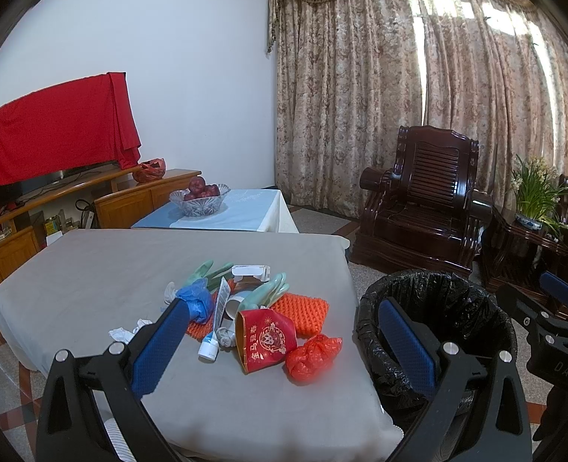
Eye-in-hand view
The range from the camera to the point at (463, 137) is 1.27 m.
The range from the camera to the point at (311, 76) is 2.07 m.
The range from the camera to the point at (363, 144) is 2.00 m.
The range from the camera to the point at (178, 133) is 1.77 m.
